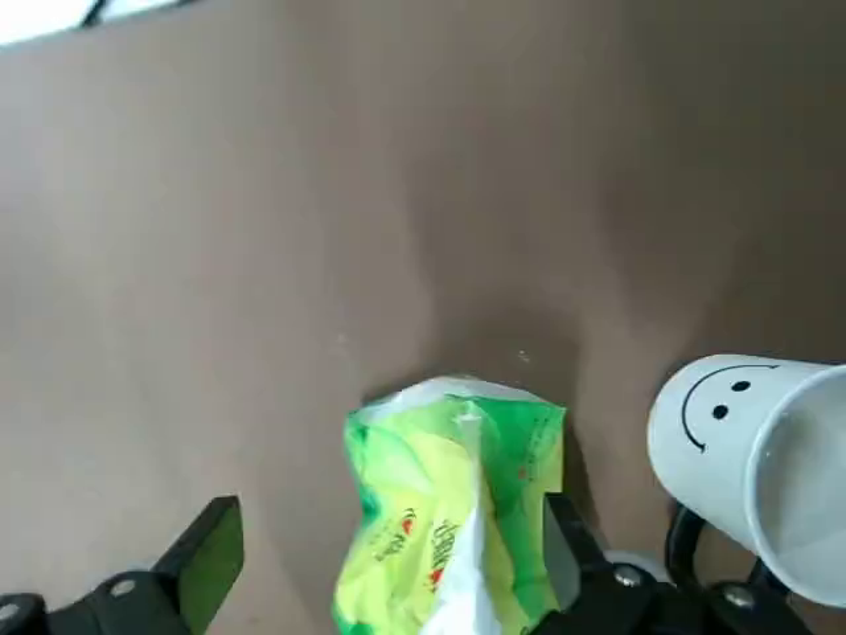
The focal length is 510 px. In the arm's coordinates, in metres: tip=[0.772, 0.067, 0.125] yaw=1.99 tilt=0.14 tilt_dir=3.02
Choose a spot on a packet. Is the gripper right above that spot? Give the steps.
Packet: pixel (456, 503)
Where the gripper would land: (395, 449)
Offset right in the picture ≈ 0.023 m
Offset up in the picture ≈ -0.017 m
Picture right, in the arm's axes = (cos(yaw), sin(yaw)) = (cos(1.99), sin(1.99)) = (-0.407, 0.913)
Picture up, in the arm's axes = (-sin(yaw), cos(yaw)) = (-0.913, -0.407)
Move = offset right × picture right + offset up × picture up = 0.023 × (-0.407, 0.913) + (-0.017) × (-0.913, -0.407) = (0.006, 0.028) m
Goal = tip + move = (0.772, 0.067) + (0.006, 0.028) = (0.778, 0.095) m
Length of the move = √(0.006² + 0.028²) = 0.029 m
Lined up (within 0.02 m)? 0.029 ≥ 0.02, so no
